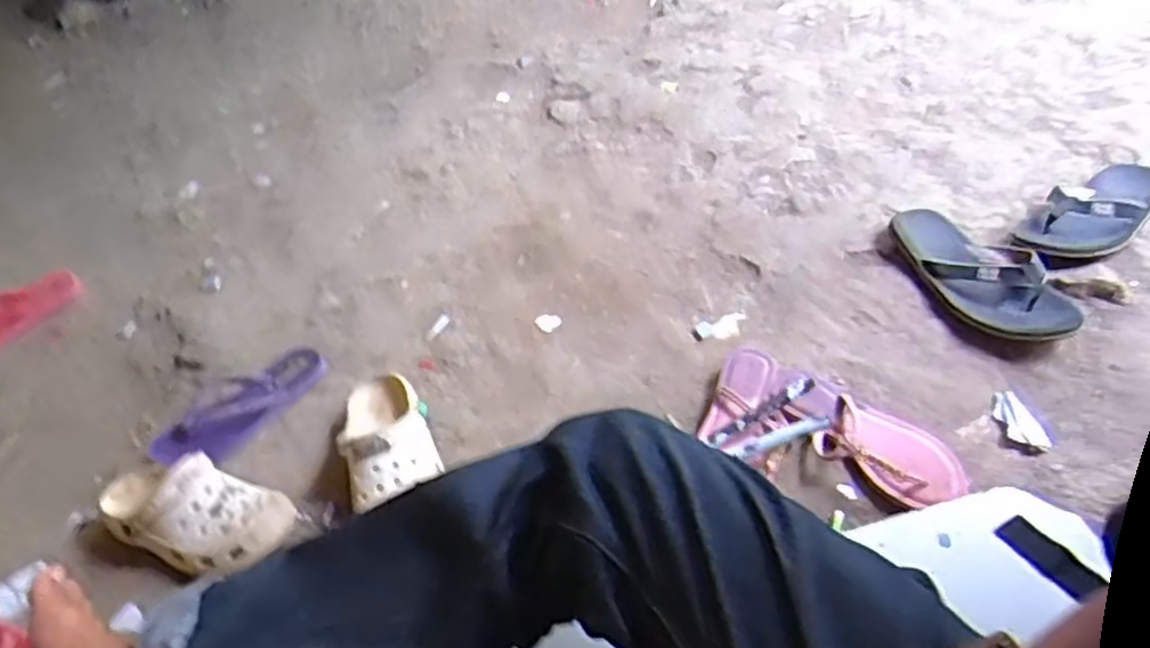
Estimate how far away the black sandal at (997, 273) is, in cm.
100.0
